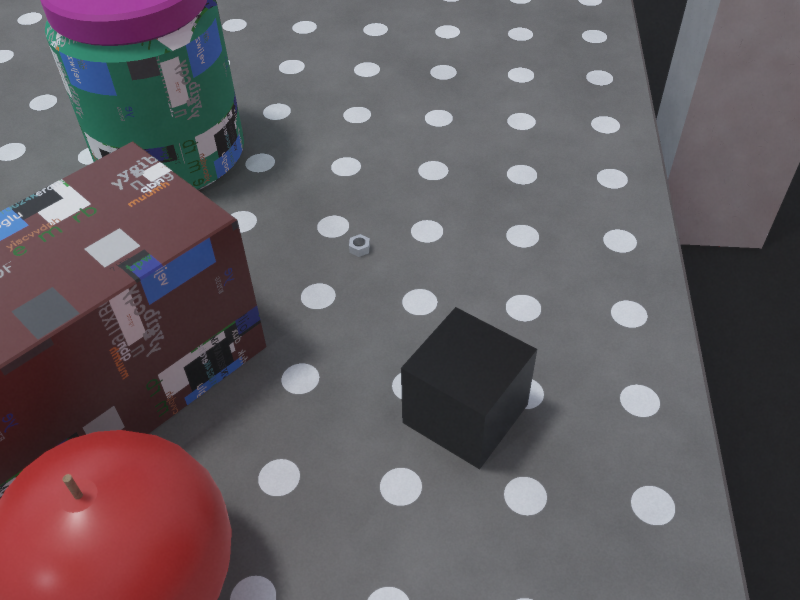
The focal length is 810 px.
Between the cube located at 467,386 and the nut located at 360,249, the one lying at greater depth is the nut.
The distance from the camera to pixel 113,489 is 237 mm.
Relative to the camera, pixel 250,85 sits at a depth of 496 mm.
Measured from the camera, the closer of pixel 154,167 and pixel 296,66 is pixel 154,167.
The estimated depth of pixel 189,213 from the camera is 303 mm.
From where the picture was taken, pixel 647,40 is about 2175 mm away.
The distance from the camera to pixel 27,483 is 243 mm.
